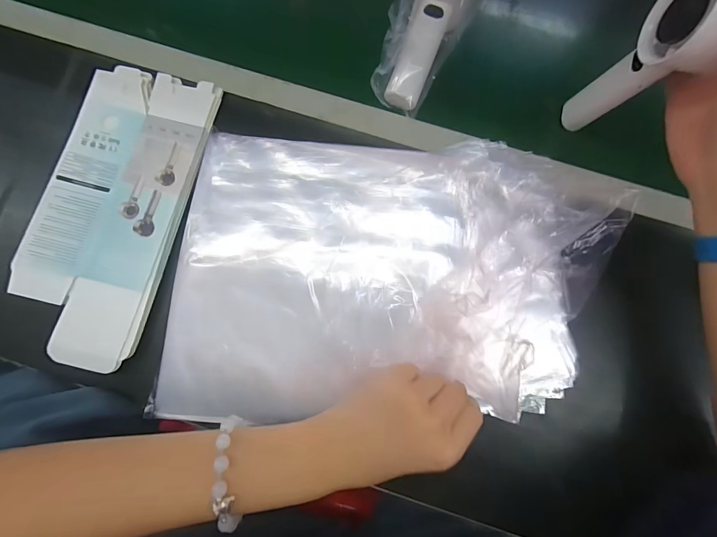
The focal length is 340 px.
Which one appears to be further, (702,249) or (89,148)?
(89,148)

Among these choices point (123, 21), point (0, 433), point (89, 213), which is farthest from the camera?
point (123, 21)

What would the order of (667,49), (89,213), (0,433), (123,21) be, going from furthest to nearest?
(123,21)
(89,213)
(667,49)
(0,433)

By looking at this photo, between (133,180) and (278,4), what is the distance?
11.36 inches

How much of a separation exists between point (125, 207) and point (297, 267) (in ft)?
0.57

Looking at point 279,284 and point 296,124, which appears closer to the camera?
point 279,284

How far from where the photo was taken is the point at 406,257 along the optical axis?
0.28 metres

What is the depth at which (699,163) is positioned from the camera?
0.25m

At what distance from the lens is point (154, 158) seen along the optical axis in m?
0.32

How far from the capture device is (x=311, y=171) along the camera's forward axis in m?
0.32

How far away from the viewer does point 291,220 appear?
0.961ft

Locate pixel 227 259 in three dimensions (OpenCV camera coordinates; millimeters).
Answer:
(-108, -7, 278)

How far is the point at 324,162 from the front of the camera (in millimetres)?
323

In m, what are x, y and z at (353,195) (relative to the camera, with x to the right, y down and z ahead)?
(-0.004, -0.064, 0.297)

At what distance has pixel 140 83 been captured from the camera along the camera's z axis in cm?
33.4

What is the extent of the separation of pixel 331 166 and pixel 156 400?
25.7 centimetres

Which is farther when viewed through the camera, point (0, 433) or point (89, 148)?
point (89, 148)

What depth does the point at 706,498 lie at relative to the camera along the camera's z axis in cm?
23.0

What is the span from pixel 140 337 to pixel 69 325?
2.24 inches

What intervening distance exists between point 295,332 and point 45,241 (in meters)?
0.24

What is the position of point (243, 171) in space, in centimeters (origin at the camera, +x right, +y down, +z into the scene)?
(-10.8, -9.2, 31.9)

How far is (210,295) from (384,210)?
0.531 feet

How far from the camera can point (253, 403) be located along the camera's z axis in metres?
0.28
